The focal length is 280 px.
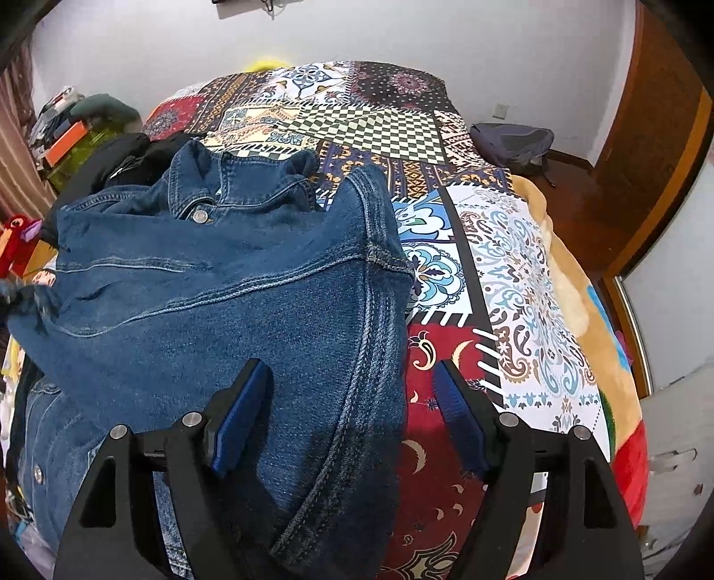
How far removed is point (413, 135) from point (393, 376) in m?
0.446

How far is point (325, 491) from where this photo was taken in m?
0.078

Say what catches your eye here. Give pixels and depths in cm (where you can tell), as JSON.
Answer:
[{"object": "bed", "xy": [429, 442], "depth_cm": 9.6}, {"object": "denim jacket", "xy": [214, 286]}]

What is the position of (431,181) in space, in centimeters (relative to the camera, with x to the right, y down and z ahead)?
(10.6, -14.5, 32.0)

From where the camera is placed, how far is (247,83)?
0.508m

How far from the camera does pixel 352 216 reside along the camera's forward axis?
144 millimetres

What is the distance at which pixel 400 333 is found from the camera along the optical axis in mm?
118

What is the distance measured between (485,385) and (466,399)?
0.041m

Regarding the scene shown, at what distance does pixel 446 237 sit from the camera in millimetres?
187

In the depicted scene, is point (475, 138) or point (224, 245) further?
point (475, 138)

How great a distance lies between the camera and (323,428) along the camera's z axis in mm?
93

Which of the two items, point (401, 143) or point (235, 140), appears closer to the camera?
point (235, 140)

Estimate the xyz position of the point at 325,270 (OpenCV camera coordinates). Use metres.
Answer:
(-0.011, -0.011, 0.127)

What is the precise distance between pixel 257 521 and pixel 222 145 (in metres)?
0.417

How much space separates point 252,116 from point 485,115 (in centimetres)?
137.8

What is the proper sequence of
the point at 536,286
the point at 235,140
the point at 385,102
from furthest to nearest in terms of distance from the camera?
the point at 385,102 > the point at 235,140 > the point at 536,286

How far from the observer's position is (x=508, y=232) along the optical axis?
18.7 centimetres

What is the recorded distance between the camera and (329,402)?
0.324 feet
